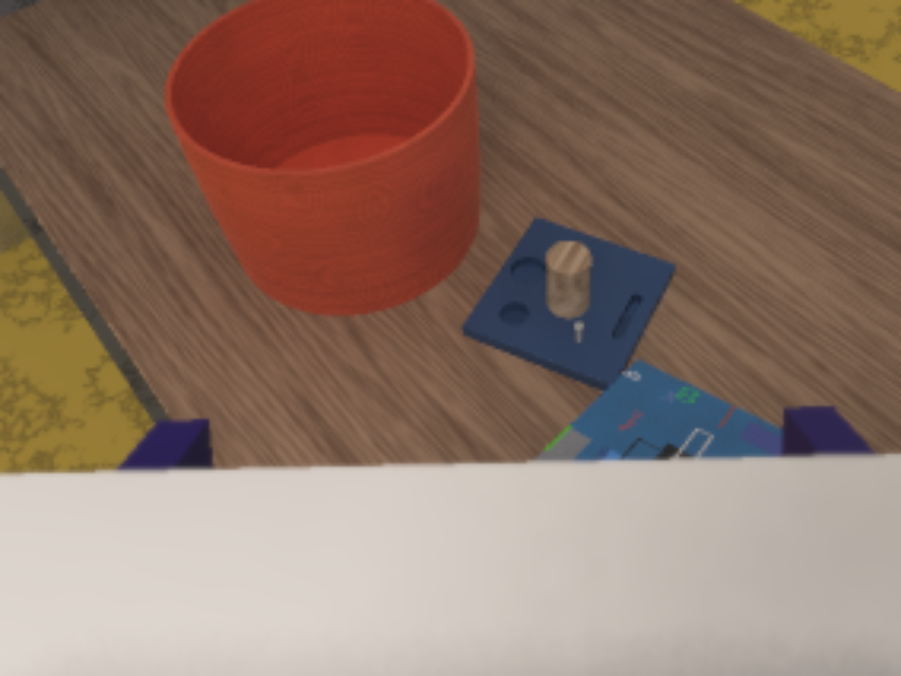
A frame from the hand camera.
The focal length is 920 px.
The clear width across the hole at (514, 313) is 0.7 inches.
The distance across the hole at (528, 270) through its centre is 0.9 inches.
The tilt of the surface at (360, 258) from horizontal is 87°.
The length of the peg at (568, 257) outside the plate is 1.6 inches.
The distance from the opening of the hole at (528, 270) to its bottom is 0.3 inches.
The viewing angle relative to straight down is 36°.
